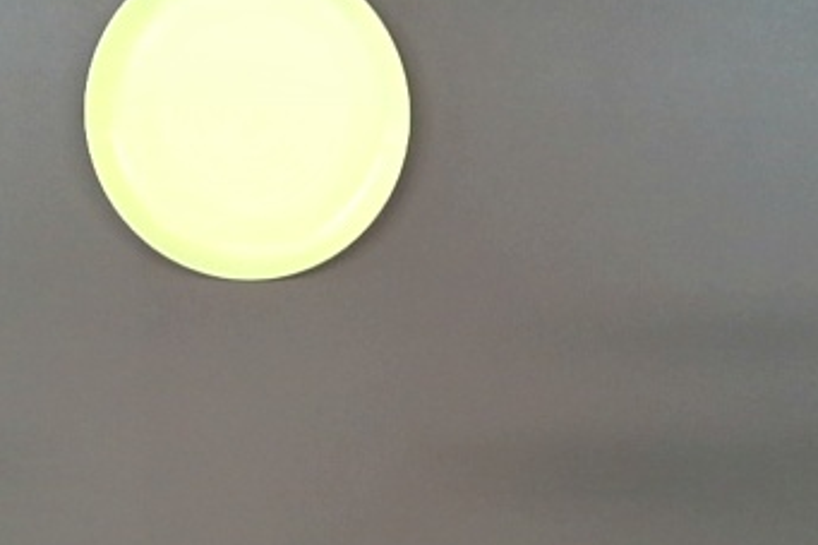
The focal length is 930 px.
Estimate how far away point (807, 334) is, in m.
0.570
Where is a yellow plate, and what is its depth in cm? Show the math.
Location: (248, 102)
Edge pixels: (85, 114), (409, 114)
Size in the image = 409 - 85 = 324 px
Actual size ≈ 18.6 cm
Depth = focal length * actual size / size in the image = 930 * 18.6 / 324 = 53.4 cm
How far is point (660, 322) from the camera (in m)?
0.569
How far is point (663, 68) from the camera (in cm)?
53.3
